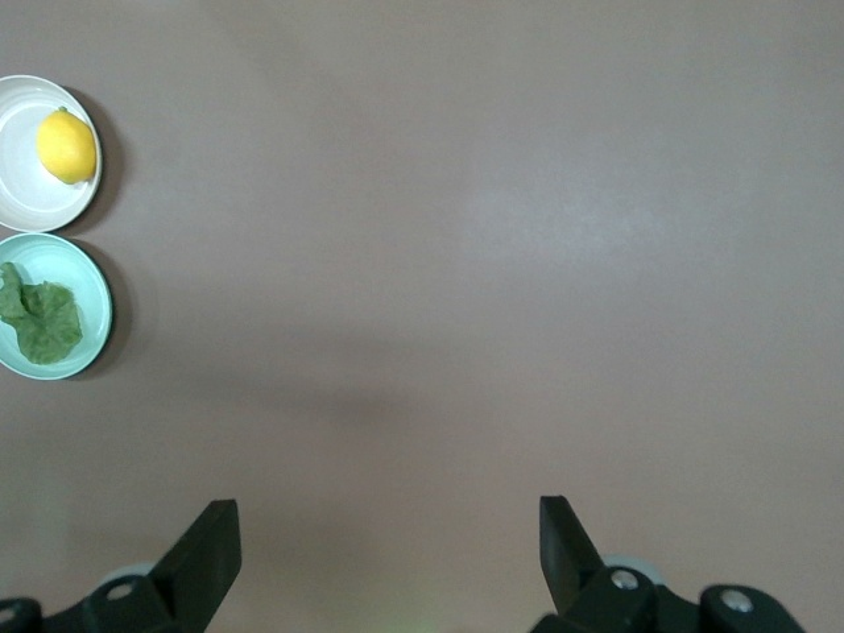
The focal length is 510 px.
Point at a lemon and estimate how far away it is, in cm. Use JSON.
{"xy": [66, 145], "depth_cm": 60.9}
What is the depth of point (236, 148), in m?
0.651
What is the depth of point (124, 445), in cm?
70.7
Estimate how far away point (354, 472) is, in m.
0.678
